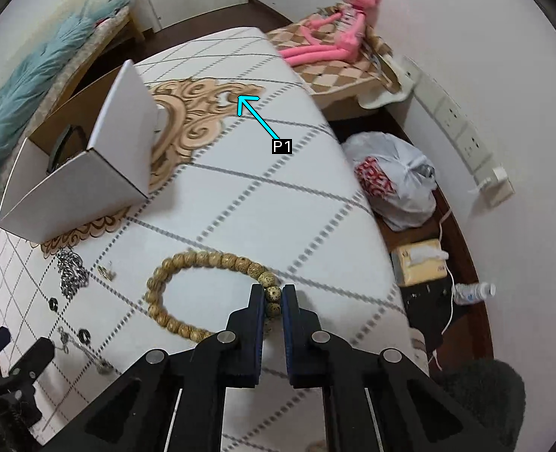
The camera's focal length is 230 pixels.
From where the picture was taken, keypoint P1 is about 0.193m away.
